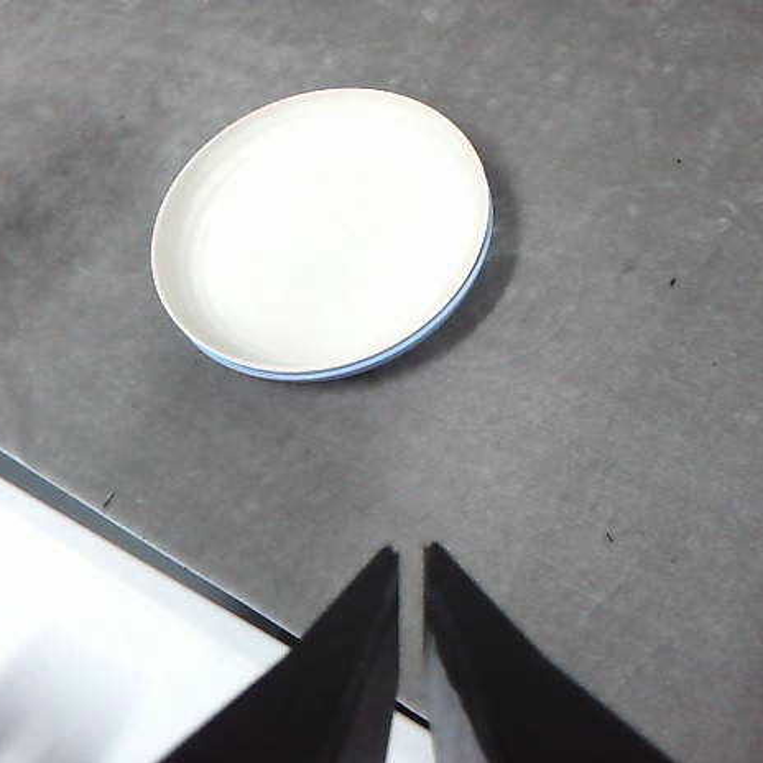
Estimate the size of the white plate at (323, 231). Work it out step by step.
Actual size ≈ 20.1 cm
Edges: (176, 322), (471, 145)
Size in the image = √((471 - 176)² + (322 - 145)²) = 344 px
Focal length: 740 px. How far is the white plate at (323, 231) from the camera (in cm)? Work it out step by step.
Depth = focal length · actual size / size in the image = 740 · 20.1 / 344 = 43.2 cm
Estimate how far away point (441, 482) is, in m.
0.37
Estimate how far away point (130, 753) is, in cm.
34.4
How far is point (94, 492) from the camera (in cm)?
41.5
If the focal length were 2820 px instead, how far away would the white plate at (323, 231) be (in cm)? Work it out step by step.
Depth = focal length · actual size / size in the image = 2820 · 20.1 / 344 = 164.8 cm
